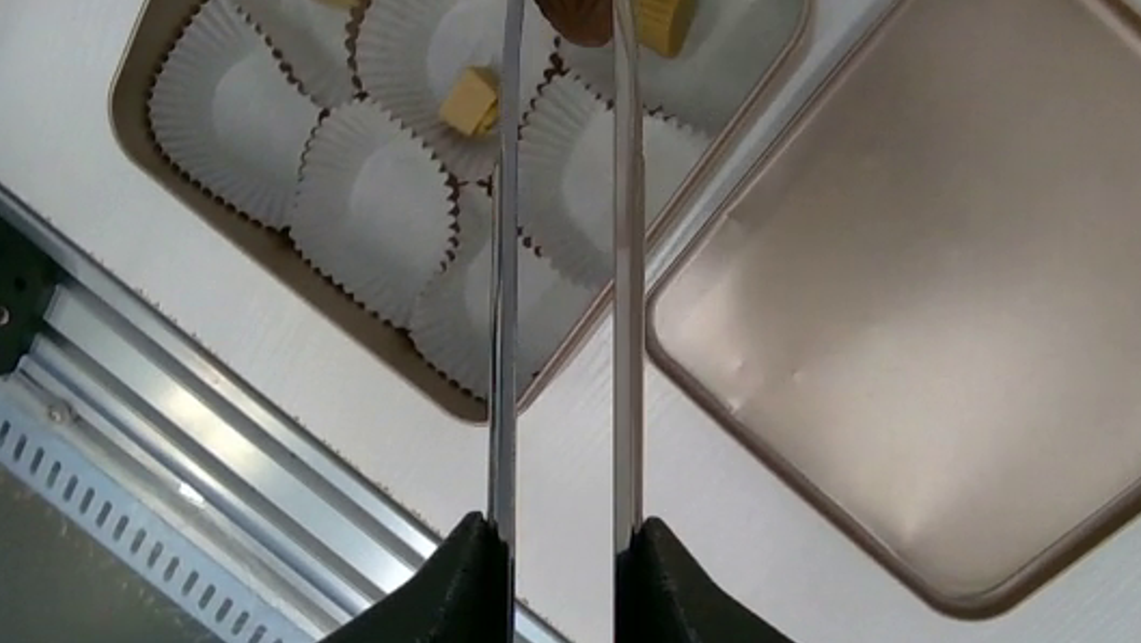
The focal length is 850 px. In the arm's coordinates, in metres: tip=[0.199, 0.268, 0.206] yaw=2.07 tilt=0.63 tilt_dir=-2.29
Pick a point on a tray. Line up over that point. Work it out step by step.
Tray: pixel (973, 307)
Going straight down, the gripper lands at: (695, 335)
Offset right in the image ~ 0.099 m
Offset up in the image ~ 0.016 m
Image right, in the arm's axes = (cos(yaw), sin(yaw)) = (cos(2.07), sin(2.07)) = (-0.479, 0.878)
Image up, in the arm's axes = (-sin(yaw), cos(yaw)) = (-0.878, -0.479)
Move = offset right * image right + offset up * image up = 0.099 * (-0.479, 0.878) + 0.016 * (-0.878, -0.479) = (-0.061, 0.079) m
New position = tip + move = (0.199, 0.268) + (-0.061, 0.079) = (0.138, 0.347) m
Length of the move = sqrt((-0.061)**2 + 0.079**2) = 0.100 m
Lined up already (within 0.02 m)? 0.100 >= 0.02, so no
